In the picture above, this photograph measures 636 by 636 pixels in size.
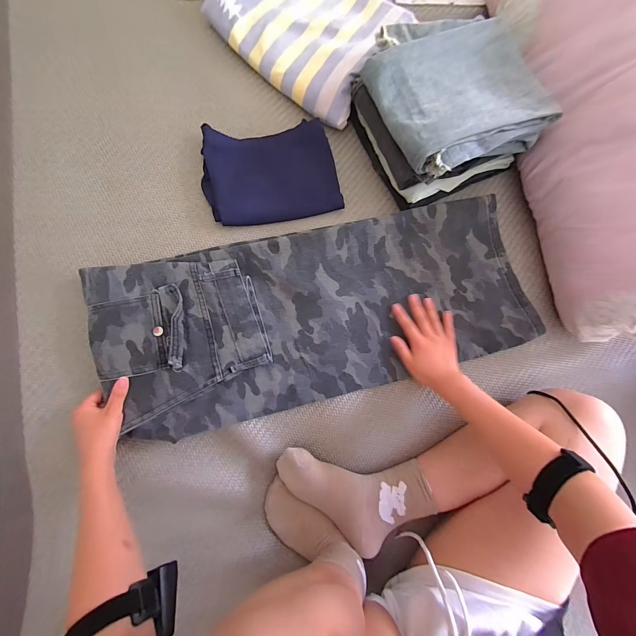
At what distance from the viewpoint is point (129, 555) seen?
0.318 metres

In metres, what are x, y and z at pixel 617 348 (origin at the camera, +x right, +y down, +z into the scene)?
(0.576, 0.059, 0.537)

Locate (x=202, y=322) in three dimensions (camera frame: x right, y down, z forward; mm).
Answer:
(-189, 8, 458)

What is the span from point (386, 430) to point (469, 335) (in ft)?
0.752

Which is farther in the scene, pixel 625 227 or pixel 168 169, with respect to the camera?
pixel 168 169

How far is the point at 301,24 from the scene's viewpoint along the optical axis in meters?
0.513

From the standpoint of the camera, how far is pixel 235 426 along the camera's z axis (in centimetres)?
45.8

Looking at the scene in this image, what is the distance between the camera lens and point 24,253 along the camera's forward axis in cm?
45.6

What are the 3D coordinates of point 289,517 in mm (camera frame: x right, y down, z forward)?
(-49, 345, 484)

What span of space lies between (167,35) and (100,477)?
0.792 metres

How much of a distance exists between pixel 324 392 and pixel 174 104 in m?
0.602

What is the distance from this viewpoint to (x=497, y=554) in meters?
0.421

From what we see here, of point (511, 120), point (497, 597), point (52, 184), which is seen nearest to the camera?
point (497, 597)

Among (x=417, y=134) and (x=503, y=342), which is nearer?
(x=417, y=134)

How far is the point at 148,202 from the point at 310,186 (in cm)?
29.1

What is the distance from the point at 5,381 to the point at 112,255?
249 millimetres

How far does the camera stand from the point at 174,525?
42.8cm

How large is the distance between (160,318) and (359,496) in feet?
1.400

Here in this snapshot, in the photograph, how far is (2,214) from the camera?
0.452 meters

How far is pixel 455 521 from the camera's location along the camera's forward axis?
0.469 m

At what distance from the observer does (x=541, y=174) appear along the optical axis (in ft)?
1.634

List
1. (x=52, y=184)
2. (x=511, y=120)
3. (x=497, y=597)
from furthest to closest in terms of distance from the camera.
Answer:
(x=52, y=184) > (x=511, y=120) > (x=497, y=597)

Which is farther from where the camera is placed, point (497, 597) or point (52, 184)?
point (52, 184)
